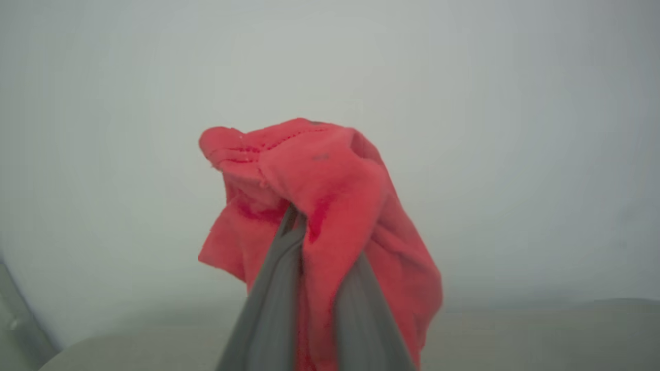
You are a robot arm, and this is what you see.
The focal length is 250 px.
(1) If I'm looking through this camera, how far away is the spot at pixel 85,162?
Solution: 44.6 centimetres
(2) need distance the spot at pixel 85,247 to the spot at pixel 181,79
Solution: 41.6 centimetres
(3) From the camera's point of view, is the spot at pixel 164,111 more than 20 centimetres away? Yes or no?
Solution: Yes
(4) Looking at this photo, what's the depth of the spot at pixel 85,247?
Solution: 50.3 centimetres
(5) At what distance from the camera does the spot at pixel 495,245 appear?
Solution: 52.4 centimetres
(6) Ranking the spot at pixel 181,79 and the spot at pixel 112,296 by distance from the camera, which comes out farther?
Solution: The spot at pixel 112,296
